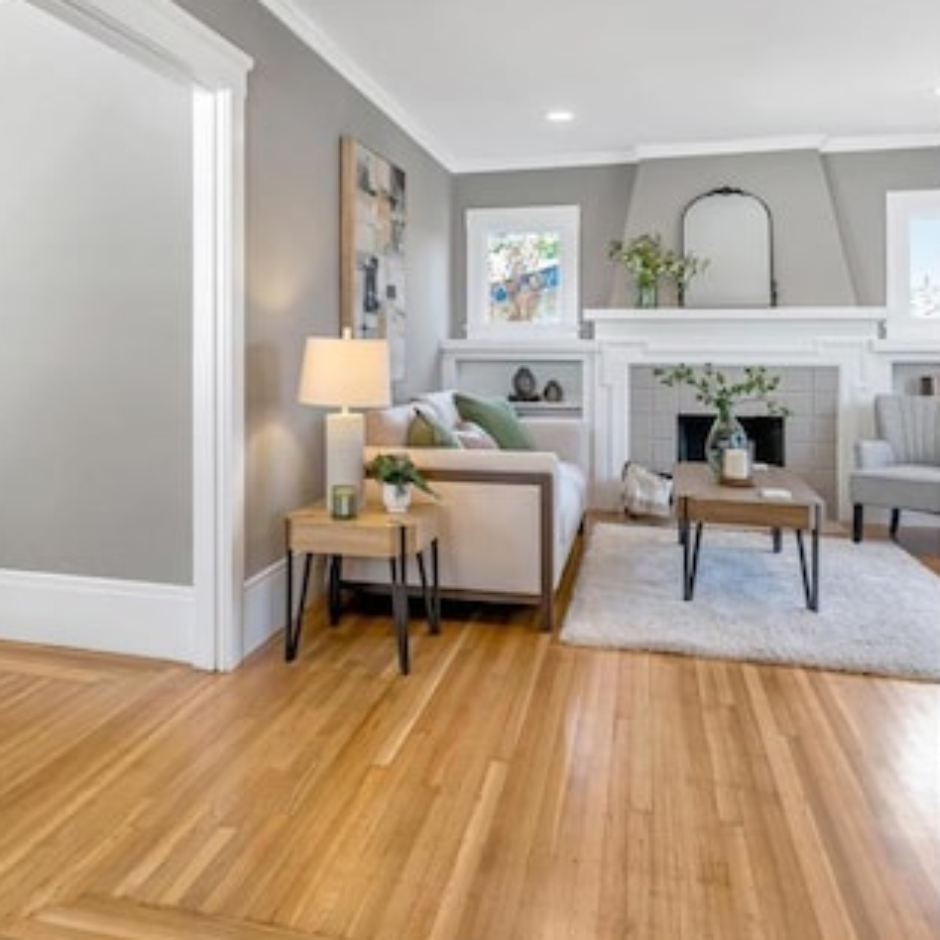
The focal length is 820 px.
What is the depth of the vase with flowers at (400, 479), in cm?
310.2
